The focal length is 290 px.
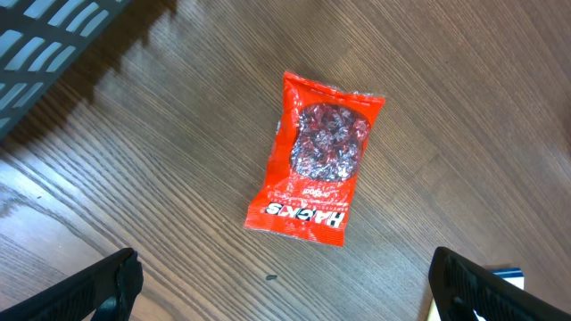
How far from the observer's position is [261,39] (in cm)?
28.4

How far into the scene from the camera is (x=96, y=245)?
11.50 inches

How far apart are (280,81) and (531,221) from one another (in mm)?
388

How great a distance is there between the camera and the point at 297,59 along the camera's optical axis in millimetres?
294

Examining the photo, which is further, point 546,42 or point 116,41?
point 546,42

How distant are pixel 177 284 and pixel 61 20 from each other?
0.264m

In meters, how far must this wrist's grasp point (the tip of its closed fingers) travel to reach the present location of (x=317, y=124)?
0.193

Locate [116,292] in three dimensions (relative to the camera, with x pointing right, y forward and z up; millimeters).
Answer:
(-49, 82, -38)

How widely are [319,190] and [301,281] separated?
0.124 meters

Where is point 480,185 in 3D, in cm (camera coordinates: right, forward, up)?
(24.6, 36.4, -3.2)

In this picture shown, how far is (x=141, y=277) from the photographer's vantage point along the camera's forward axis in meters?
0.096

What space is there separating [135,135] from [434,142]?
0.327 m

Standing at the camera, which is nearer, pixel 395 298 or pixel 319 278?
pixel 319 278

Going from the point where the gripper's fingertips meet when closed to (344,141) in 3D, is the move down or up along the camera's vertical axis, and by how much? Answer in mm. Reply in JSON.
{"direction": "up", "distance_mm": 53}

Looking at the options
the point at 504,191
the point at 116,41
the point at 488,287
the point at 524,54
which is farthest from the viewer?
the point at 504,191

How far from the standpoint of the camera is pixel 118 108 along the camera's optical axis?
0.272 metres

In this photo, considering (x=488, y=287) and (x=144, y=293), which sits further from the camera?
(x=144, y=293)

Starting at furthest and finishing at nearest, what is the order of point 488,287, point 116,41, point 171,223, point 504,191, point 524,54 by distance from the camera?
point 504,191, point 524,54, point 171,223, point 116,41, point 488,287

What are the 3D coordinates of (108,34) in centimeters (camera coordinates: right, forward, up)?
(-16.1, 25.9, 11.5)

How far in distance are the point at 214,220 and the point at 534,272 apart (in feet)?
1.478

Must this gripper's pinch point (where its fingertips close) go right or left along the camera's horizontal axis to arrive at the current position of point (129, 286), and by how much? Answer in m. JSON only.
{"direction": "left", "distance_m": 0.048}

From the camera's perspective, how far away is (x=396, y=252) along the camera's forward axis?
35.9 cm

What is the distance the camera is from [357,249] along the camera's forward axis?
1.141 ft

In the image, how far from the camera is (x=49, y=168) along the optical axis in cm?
27.1

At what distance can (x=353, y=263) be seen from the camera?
35.1cm

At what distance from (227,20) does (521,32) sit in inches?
13.23

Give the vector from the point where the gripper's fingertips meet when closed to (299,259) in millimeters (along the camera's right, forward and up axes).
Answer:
(16, 241, -81)
